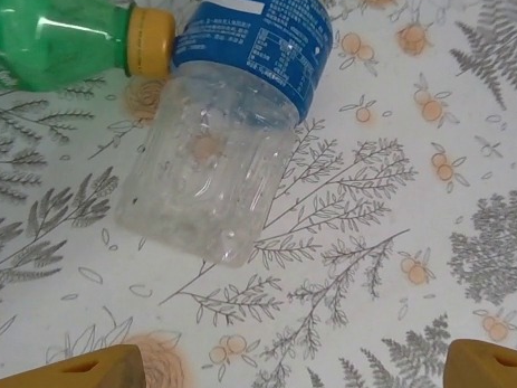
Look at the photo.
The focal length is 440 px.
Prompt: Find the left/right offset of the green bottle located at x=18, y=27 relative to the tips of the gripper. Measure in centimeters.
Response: 10.5 cm left

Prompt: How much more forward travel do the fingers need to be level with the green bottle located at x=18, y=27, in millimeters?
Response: about 108 mm

